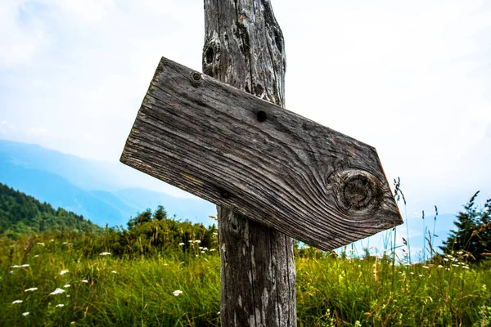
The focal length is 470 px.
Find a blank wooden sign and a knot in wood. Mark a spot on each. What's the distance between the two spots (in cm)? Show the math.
Blank wooden sign: at (259, 159), depth ≈ 71.0 cm
Knot in wood: at (357, 190), depth ≈ 74.1 cm
Difference across the image ≈ 16.5 cm
Depth difference = 74.1 - 71.0 = 3.1 cm
Straight-line distance = sqrt(difference across the image^2 + depth difference^2) = sqrt(16.5^2 + 3.1^2) = 16.8 cm
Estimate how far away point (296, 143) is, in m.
0.717
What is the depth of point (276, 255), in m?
0.833
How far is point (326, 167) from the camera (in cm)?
72.8
